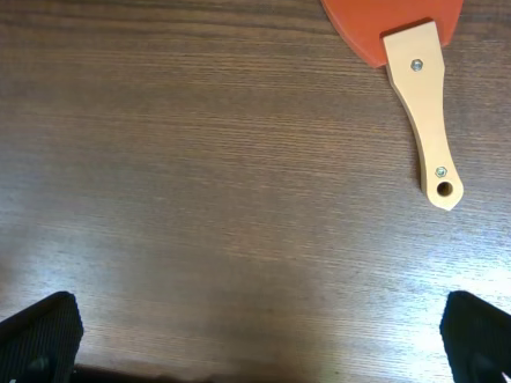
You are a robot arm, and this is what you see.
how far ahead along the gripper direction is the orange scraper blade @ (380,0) 20.8 centimeters
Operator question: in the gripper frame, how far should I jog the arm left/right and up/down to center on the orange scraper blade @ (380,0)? 8.4 centimeters right, 7.3 centimeters up
